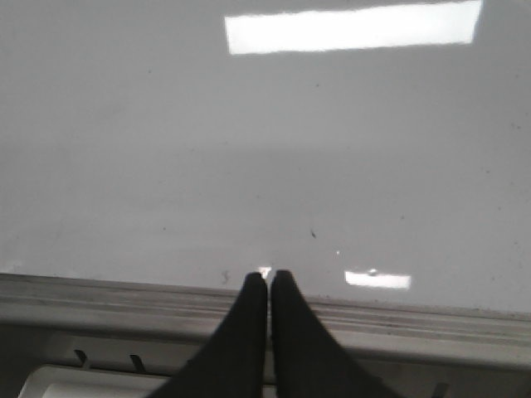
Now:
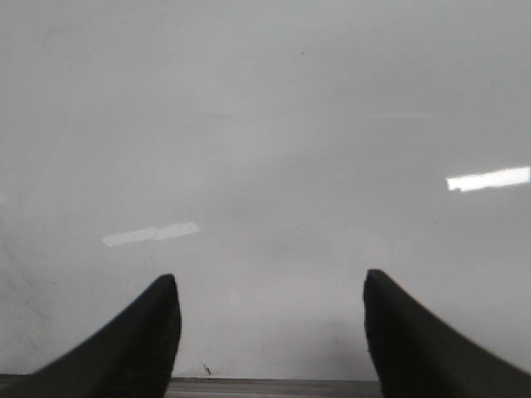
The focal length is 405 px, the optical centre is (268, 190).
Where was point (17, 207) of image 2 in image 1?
out of view
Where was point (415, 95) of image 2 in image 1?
out of view
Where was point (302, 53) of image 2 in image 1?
out of view
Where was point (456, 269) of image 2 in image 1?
[331, 157]
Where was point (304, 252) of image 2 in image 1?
[155, 113]
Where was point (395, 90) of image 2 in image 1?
out of view
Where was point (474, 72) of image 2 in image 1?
out of view
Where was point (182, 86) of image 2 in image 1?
out of view
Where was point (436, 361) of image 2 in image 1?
on the gripper
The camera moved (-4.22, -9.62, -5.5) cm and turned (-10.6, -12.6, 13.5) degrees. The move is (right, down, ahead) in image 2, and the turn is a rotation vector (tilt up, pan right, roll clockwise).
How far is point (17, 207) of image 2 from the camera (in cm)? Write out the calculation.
Same point in image 1: out of view, so can't triangulate
Depth by eye ≈ 29.7 cm
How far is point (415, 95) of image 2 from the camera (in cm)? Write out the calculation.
Same point in image 1: out of view, so can't triangulate
Depth by eye ≈ 20.6 cm
